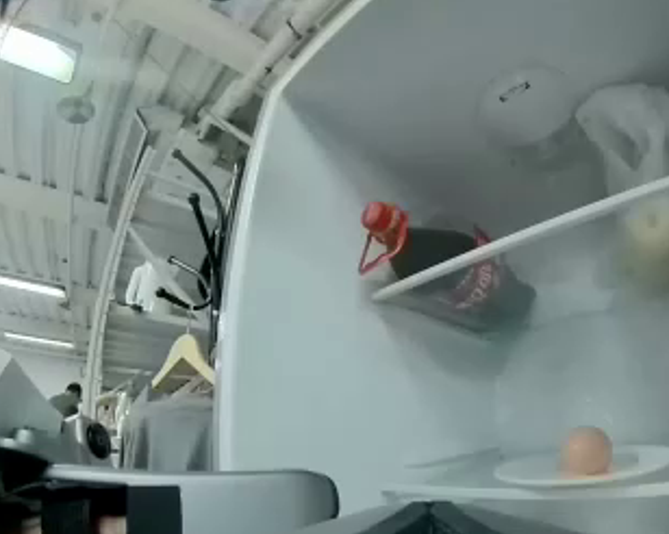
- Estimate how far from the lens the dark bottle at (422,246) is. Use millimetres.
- Approx. 329 mm.
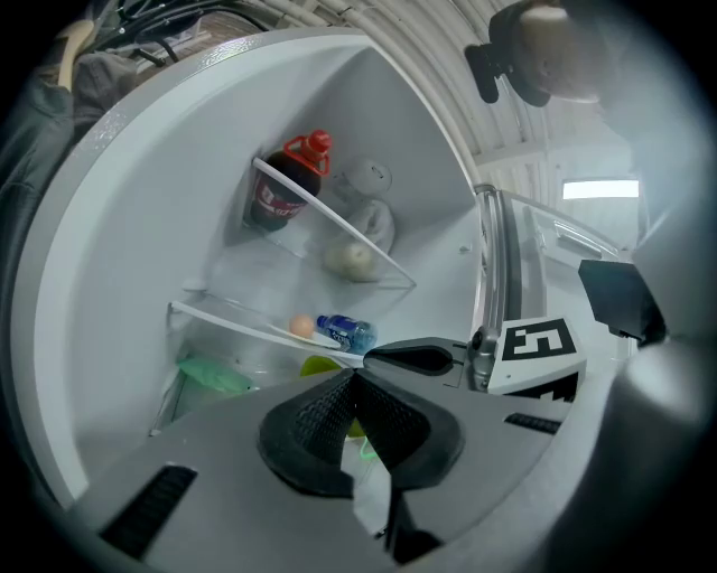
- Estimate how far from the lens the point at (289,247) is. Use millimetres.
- Approx. 478 mm.
